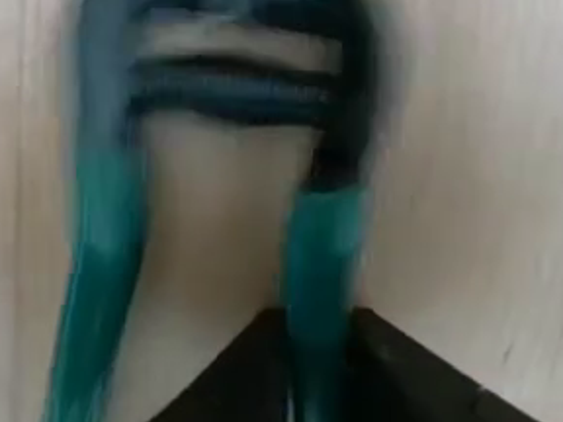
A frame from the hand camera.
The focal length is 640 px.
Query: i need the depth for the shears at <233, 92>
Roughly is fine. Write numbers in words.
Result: Eighty-nine millimetres
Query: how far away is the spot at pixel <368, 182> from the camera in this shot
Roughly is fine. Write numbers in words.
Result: Ninety-six millimetres
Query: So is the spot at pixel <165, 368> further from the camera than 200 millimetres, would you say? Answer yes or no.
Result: No
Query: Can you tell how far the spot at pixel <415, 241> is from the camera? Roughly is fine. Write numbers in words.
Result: One hundred four millimetres
